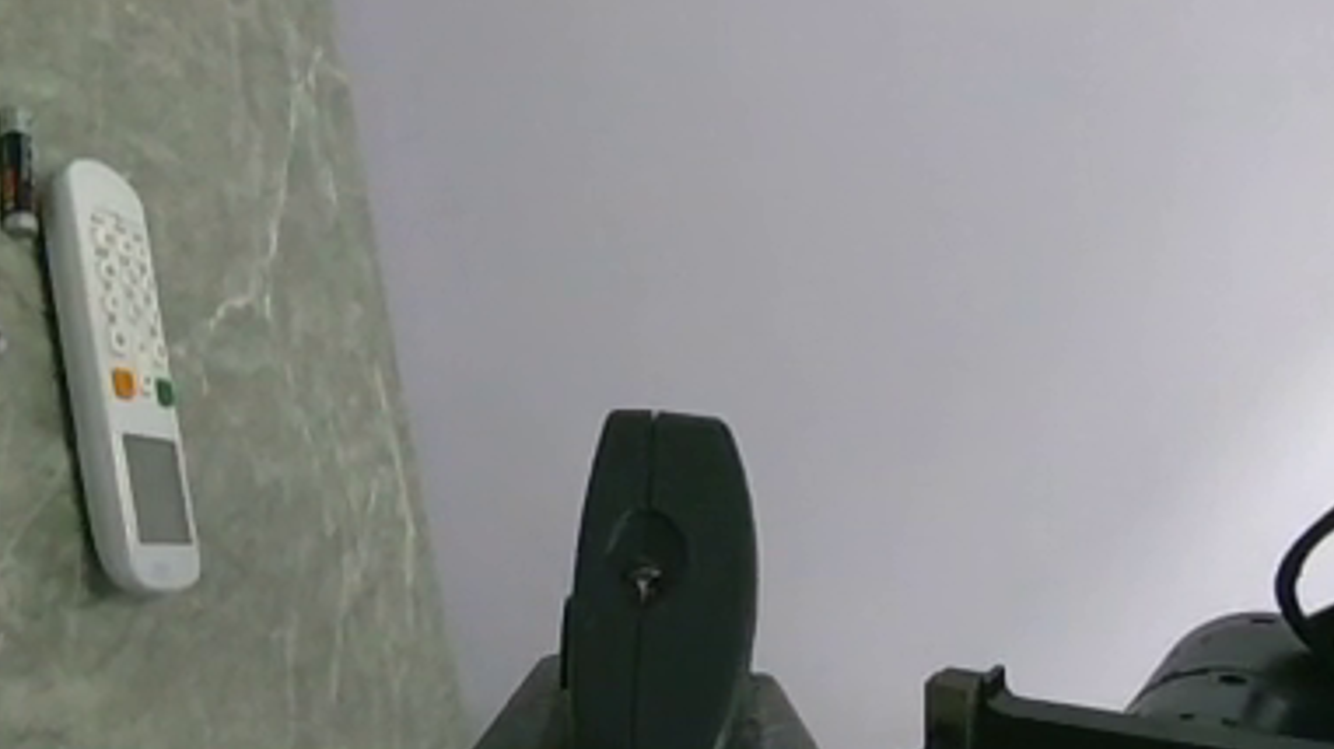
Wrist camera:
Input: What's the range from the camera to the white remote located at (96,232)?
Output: 0.443 m
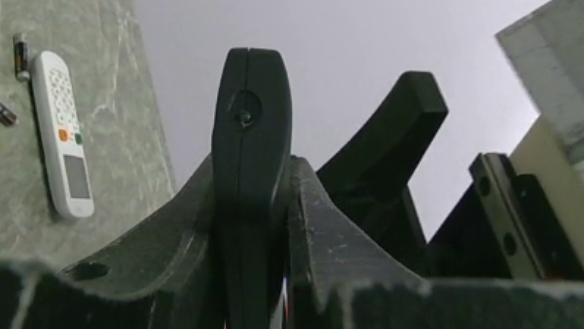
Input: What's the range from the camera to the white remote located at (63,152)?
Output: 0.466 m
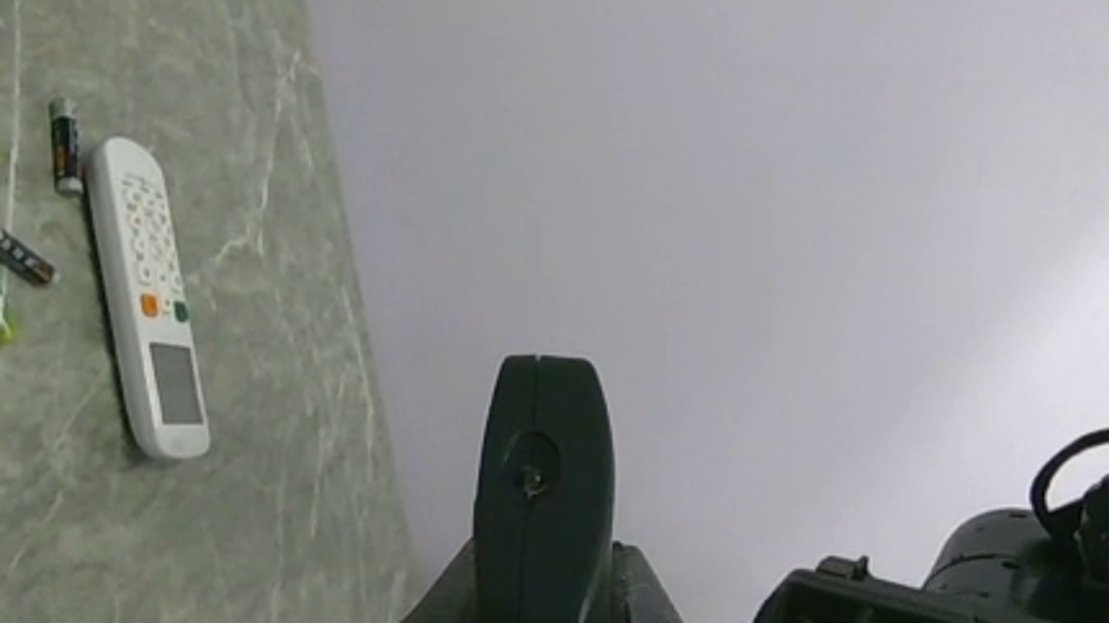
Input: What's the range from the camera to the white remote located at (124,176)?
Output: 0.440 m
